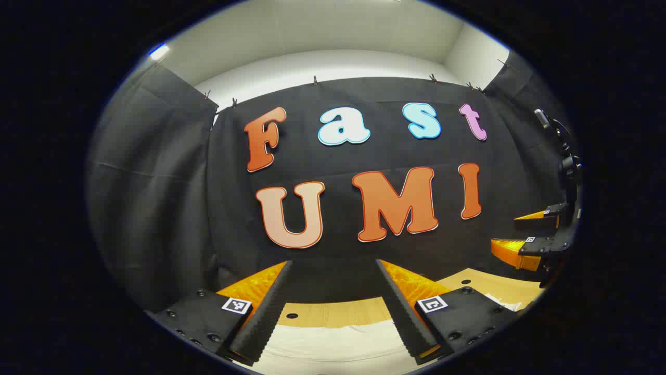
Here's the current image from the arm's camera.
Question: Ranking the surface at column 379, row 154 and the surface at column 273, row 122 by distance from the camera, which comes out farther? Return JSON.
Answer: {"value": "surface at column 273, row 122"}

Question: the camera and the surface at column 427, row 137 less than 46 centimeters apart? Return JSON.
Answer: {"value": false}

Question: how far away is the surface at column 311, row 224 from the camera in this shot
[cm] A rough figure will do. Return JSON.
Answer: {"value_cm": 66}

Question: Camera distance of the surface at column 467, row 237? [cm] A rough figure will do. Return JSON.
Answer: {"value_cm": 64}

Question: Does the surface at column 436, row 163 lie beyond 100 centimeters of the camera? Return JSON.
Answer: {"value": false}

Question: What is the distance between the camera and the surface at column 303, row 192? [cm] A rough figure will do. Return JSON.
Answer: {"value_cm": 67}

